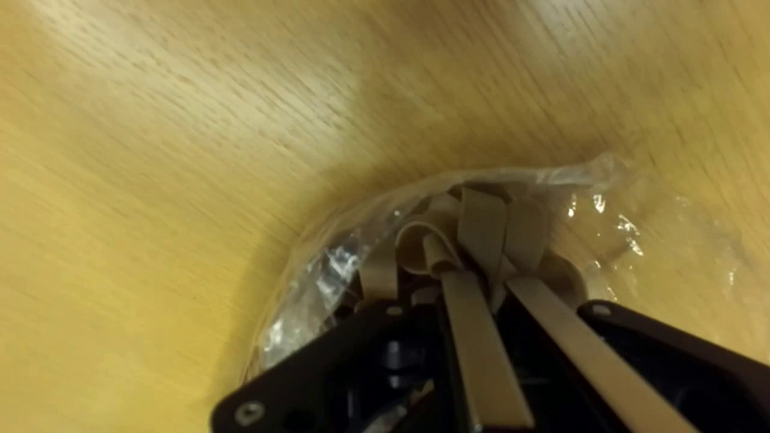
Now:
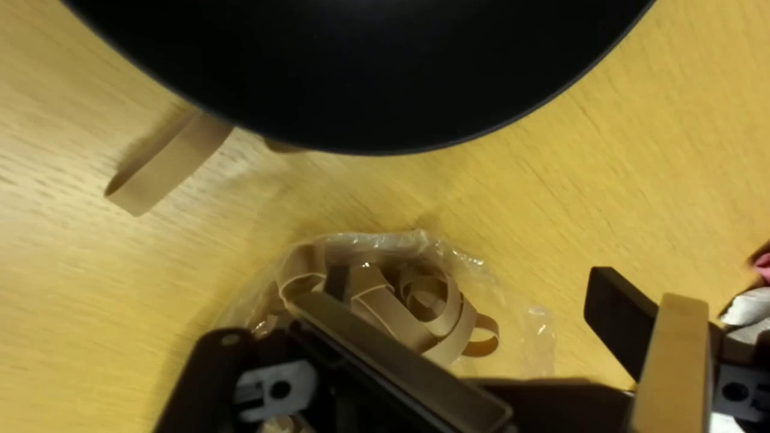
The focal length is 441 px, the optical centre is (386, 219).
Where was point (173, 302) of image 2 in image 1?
[272, 174]
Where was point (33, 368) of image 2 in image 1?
[132, 216]
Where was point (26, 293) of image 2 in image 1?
[124, 125]
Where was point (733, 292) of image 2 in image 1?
out of view
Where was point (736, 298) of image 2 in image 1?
out of view
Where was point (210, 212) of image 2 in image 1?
[328, 57]
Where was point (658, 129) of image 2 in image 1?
out of view
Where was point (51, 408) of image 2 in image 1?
[147, 264]
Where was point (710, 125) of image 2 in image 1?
out of view
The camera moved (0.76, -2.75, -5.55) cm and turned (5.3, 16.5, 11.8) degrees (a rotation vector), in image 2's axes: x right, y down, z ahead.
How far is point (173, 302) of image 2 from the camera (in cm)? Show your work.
In image 1: (272, 174)
Lens distortion: small
Corrected for the turn = (272, 174) rotated by (-5.3, -16.5, -11.8) degrees = (119, 253)
Parallax in x = 119 - 173 = -54 px
Pixels from centre = 119 - 386 = -267 px
Depth = (focal length · move right - pixels from centre · move ahead) / parallax = (441 · 0.76 - (-267) · (-5.55)) / (-54) = (335.16 - 1481.85) / (-54) = -1146.69 / (-54) = 21.2 cm
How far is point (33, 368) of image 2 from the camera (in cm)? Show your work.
In image 1: (132, 216)
Lens distortion: small
Corrected for the turn = (132, 216) rotated by (-5.3, -16.5, -11.8) degrees = (-70, 343)
Parallax in x = -70 - 33 = -103 px
Pixels from centre = -70 - 386 = -456 px
Depth = (focal length · move right - pixels from centre · move ahead) / parallax = (441 · 0.76 - (-456) · (-5.55)) / (-103) = (335.16 - 2530.8) / (-103) = -2195.64 / (-103) = 21.3 cm
